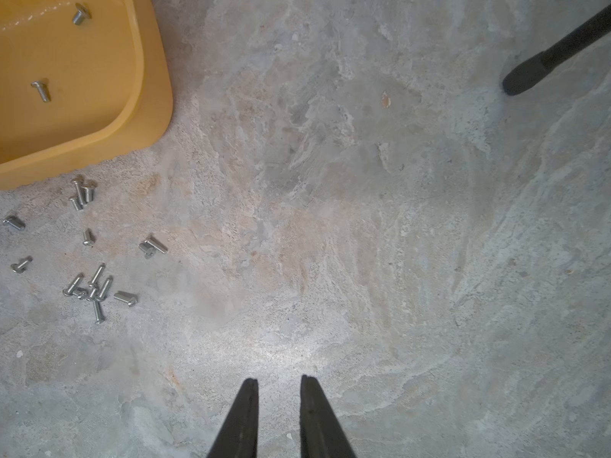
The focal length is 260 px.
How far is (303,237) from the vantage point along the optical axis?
238 mm

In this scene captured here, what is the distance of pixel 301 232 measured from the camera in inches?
9.35

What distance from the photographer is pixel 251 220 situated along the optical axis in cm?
23.8

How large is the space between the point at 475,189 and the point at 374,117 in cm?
10.1

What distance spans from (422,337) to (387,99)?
19.7 cm

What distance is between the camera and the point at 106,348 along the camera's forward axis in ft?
0.804

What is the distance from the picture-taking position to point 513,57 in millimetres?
230

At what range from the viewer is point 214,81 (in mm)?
233

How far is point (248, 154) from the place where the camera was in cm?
23.5

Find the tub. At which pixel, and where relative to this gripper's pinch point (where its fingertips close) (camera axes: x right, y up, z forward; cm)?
(69, 84), offset (-21.8, 18.5, 14.0)

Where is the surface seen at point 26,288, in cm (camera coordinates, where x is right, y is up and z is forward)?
(-30.3, -5.9, 24.5)

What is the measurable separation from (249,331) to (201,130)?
0.184 m

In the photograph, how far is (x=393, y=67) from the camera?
23.1 cm

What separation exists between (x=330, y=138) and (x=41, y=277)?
1.070 feet

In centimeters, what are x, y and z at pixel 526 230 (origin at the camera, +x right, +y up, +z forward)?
(18.2, -0.2, 23.5)
